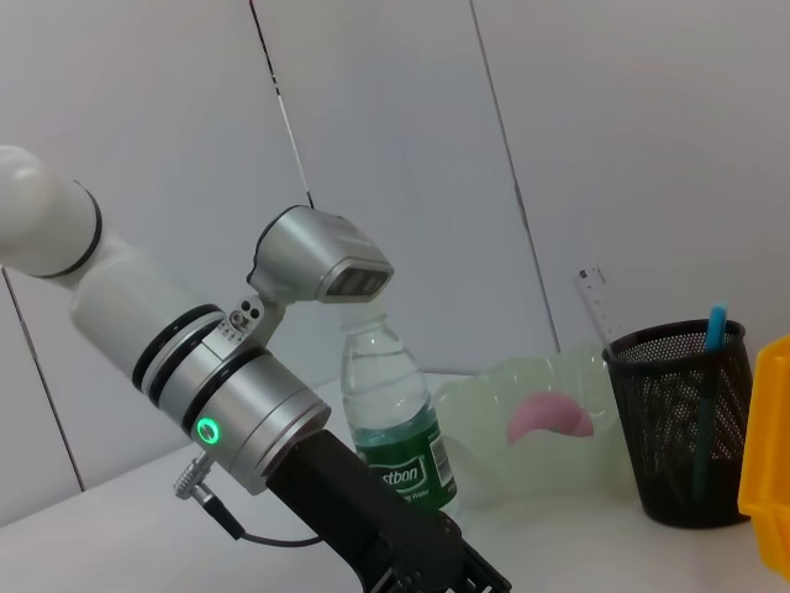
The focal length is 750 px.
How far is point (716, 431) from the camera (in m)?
0.428
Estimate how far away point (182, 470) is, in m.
0.864
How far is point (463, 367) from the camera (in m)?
0.927
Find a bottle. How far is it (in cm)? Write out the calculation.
Location: (393, 426)
Edges: (349, 428), (431, 404)
Span in pixels = sqrt((431 - 349)^2 + (428 - 404)^2) = 85 px
True span ≈ 5.6 cm
Depth = focal length * true span / span in pixels = 750 * 5.6 / 85 = 49.4 cm
